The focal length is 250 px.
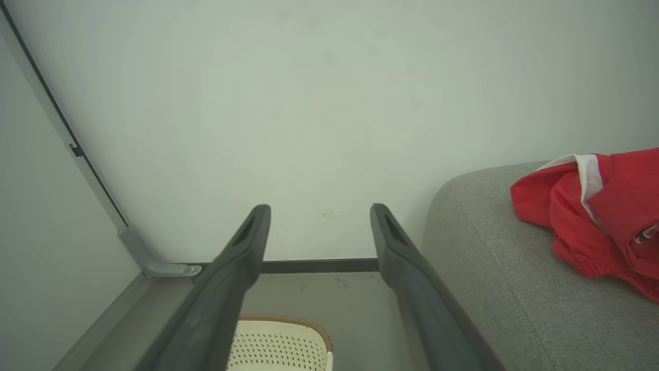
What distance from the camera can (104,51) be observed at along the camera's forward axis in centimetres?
54.2

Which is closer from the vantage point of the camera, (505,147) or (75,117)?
(505,147)

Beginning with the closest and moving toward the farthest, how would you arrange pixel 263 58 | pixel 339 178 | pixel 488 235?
pixel 488 235 < pixel 263 58 < pixel 339 178

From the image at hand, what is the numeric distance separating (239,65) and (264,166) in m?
0.230

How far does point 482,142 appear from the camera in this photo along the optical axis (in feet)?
1.732

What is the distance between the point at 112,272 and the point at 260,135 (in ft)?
2.073

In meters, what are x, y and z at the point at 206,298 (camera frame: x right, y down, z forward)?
(-0.034, 0.026, 0.068)

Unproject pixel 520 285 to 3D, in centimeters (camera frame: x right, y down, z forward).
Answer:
(20.6, 8.7, 26.7)

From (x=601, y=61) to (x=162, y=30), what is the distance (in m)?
0.846

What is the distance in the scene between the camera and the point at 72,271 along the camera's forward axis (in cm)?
63.4

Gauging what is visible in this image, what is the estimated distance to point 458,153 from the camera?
1.798 feet

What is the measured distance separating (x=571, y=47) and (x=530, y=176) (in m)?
0.313

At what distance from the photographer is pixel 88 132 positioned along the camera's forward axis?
0.657 m

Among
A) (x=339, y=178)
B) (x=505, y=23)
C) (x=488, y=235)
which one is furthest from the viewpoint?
(x=339, y=178)

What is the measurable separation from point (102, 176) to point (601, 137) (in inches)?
49.18

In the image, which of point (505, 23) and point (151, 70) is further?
point (151, 70)

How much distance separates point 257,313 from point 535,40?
87.1cm

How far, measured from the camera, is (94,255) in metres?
0.693

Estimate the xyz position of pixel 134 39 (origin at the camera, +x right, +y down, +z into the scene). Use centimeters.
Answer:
(-42.6, -35.8, 52.2)

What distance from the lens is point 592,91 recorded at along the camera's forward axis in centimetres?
44.1

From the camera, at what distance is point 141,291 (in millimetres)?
829

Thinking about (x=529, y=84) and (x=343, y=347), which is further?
(x=343, y=347)

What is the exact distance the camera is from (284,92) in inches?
21.26
